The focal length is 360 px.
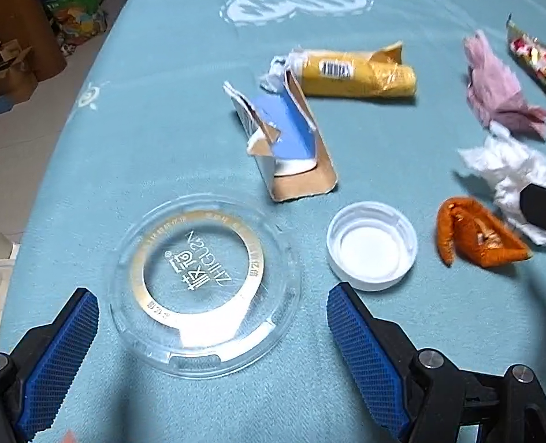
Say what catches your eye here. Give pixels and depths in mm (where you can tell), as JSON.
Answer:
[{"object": "clear plastic lid", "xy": [204, 285]}, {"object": "blue tablecloth", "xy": [189, 45], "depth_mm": 282}]

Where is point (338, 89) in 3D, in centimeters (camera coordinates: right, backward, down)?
(4.5, -21.8, -8.4)

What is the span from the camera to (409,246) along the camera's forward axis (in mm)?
150

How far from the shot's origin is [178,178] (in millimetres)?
191

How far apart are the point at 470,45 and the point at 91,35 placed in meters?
2.575

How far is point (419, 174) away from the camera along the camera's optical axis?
0.609 feet

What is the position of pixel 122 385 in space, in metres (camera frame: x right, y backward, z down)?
(-0.059, -0.126, 0.069)

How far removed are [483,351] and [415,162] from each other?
0.109m

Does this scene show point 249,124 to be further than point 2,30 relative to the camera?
No

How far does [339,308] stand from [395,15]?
12.76 inches

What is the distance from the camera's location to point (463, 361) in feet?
0.419

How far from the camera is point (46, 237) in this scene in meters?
0.170

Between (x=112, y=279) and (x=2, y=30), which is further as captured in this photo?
(x=2, y=30)

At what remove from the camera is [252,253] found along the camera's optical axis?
0.529ft

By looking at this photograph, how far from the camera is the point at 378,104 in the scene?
0.221 metres

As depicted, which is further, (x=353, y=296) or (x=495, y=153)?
(x=495, y=153)

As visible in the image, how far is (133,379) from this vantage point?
0.128 m

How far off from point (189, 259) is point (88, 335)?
0.224 ft
